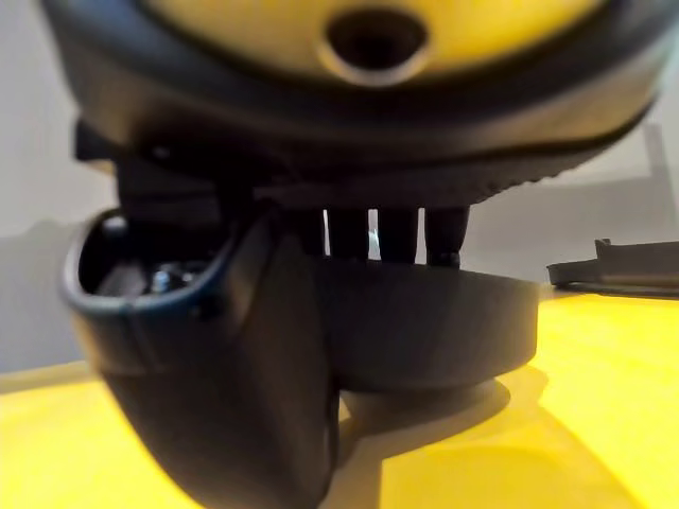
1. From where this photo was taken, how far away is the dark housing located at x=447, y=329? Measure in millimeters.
101
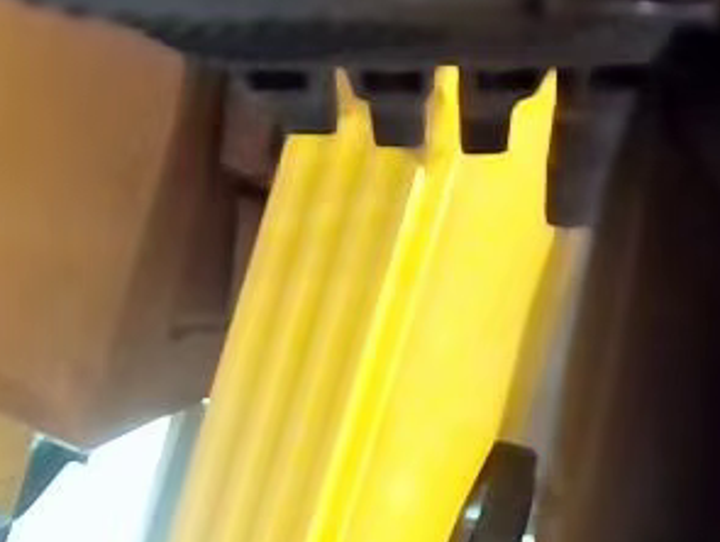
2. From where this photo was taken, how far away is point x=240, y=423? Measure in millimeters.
221
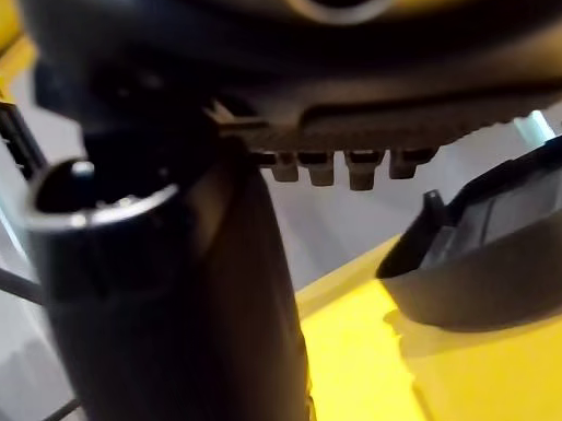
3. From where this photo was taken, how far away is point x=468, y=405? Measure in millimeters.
108
